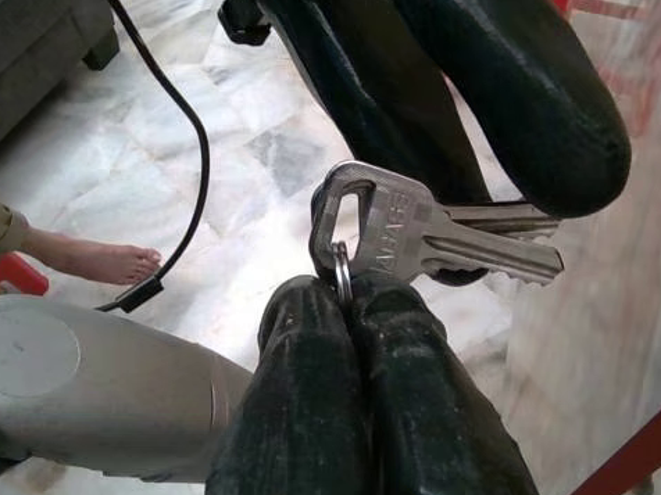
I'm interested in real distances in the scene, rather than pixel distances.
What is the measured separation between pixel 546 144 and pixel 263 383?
0.06 metres

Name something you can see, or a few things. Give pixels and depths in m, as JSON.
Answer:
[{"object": "keys", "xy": [424, 235], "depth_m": 0.105}]

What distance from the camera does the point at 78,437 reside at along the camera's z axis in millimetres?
257

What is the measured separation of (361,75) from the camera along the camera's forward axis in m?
0.12

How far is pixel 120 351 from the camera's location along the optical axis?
0.28m

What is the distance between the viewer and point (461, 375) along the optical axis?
7.0 cm

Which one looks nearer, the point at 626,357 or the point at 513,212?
the point at 513,212

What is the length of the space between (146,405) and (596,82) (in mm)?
258

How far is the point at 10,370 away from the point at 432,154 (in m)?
0.22

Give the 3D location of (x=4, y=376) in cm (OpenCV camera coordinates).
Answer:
(-14.3, 5.7, 24.0)

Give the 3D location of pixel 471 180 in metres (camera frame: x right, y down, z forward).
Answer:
(0.032, -0.015, 0.127)

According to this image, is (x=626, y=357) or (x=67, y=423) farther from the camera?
(x=626, y=357)

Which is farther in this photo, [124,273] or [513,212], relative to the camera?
[124,273]

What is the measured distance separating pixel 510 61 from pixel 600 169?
21 millimetres

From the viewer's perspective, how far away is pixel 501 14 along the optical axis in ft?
0.27

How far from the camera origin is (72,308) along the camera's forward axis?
0.28m

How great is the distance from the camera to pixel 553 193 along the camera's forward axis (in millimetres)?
86

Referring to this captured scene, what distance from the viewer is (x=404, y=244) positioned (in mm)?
104
